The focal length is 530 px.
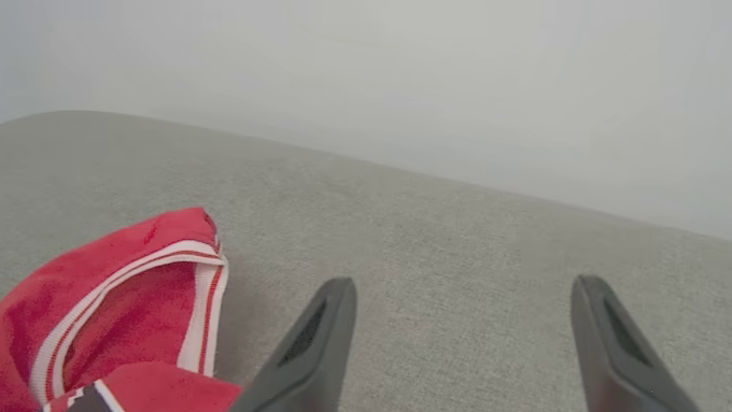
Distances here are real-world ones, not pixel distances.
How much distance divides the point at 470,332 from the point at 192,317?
0.471ft

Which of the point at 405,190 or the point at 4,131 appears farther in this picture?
the point at 4,131

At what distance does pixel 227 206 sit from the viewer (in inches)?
16.72

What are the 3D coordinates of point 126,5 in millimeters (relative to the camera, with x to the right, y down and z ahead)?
(-295, -249, 709)

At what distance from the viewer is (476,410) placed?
0.842ft

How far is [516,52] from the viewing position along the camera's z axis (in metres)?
0.52

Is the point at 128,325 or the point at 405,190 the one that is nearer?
the point at 128,325

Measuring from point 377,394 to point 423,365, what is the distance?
29 mm

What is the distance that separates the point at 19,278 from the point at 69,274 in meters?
0.14

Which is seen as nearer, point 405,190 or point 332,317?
point 332,317

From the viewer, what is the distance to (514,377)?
0.27m

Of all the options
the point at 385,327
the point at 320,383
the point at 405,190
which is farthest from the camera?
the point at 405,190

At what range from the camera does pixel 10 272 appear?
0.38 m

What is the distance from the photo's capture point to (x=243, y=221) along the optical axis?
404 mm

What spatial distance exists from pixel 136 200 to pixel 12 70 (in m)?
0.60

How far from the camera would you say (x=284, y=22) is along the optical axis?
618mm

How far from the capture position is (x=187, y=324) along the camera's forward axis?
10.60 inches

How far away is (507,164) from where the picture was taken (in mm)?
590

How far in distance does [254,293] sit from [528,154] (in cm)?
35.7

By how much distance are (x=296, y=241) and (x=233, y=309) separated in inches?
2.74

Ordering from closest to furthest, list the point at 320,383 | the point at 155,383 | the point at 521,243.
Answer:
1. the point at 320,383
2. the point at 155,383
3. the point at 521,243

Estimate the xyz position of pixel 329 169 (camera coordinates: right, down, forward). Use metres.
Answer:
(-0.030, -0.031, 0.472)

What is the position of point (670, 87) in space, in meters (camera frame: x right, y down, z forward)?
(0.287, -0.112, 0.467)
